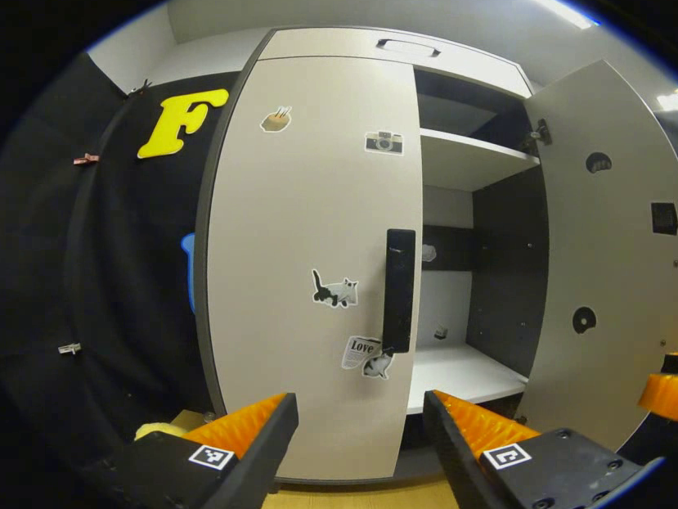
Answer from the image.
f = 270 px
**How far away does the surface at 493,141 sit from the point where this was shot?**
464 millimetres

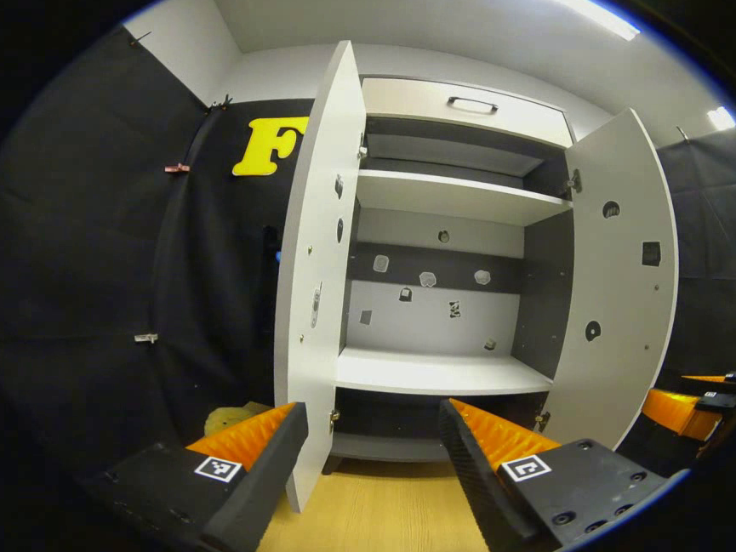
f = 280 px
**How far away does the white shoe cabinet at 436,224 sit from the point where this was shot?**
763 millimetres

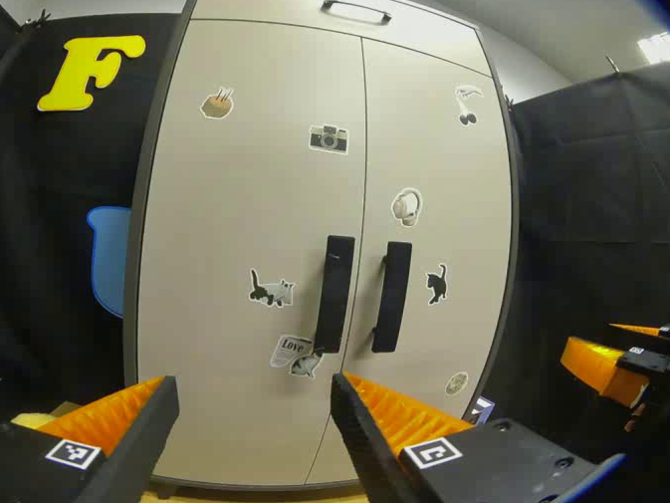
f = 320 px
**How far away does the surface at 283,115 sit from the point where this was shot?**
336 millimetres

